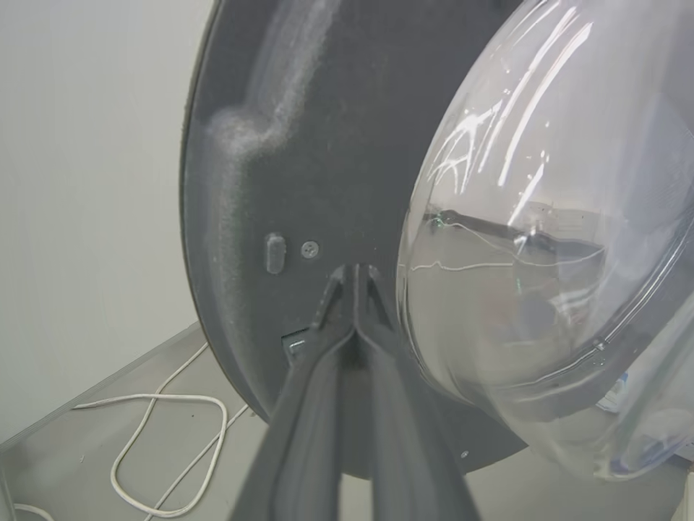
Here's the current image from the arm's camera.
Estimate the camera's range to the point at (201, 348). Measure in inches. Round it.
39 in
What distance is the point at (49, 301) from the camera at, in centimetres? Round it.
75 cm
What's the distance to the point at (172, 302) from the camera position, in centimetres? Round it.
96 cm
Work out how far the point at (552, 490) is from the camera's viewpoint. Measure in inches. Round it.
20 in
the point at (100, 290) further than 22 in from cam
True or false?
true
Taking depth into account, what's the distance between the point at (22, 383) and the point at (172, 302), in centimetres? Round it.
33 cm
